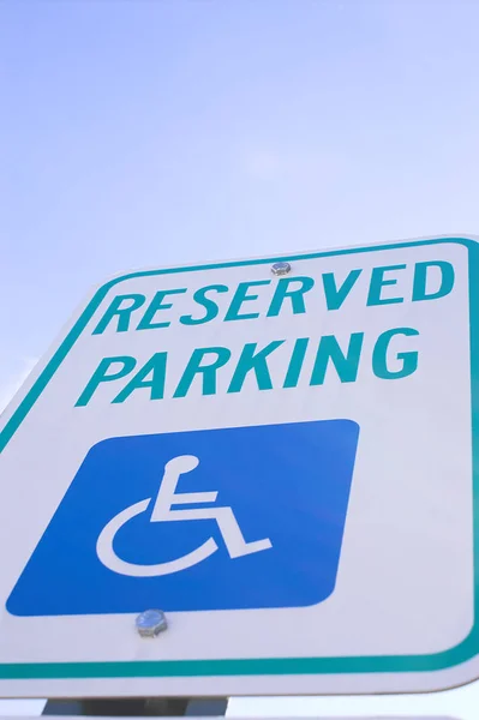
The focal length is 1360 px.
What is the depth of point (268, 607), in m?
0.651
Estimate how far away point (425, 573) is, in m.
0.647
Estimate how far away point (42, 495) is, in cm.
76.7
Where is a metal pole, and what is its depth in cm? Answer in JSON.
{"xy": [138, 707], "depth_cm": 64.2}
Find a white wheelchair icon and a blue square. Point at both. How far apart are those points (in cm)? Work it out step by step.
White wheelchair icon: at (177, 515), depth ≈ 71.9 cm
Blue square: at (197, 523), depth ≈ 70.9 cm
Offset in the image plane ≈ 1.2 cm
Depth offset = 71.9 - 70.9 = 1.0 cm
Distance = √(offset in the image plane² + depth offset²) = √(1.2² + 1.0²) = 1.6 cm
